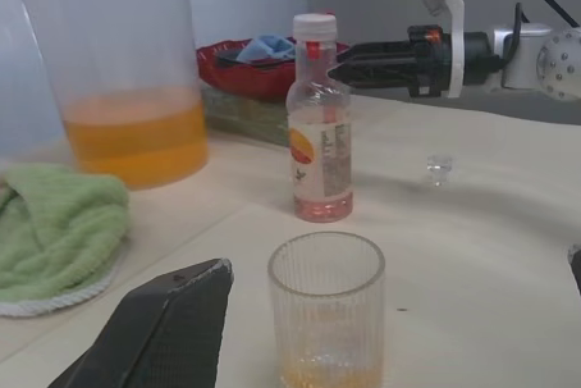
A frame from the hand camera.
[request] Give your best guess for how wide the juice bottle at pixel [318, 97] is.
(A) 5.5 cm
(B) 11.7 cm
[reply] A
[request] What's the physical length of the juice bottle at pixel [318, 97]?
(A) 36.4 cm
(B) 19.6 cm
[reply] B
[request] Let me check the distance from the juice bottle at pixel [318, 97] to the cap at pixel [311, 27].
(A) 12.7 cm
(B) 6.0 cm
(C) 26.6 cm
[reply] B
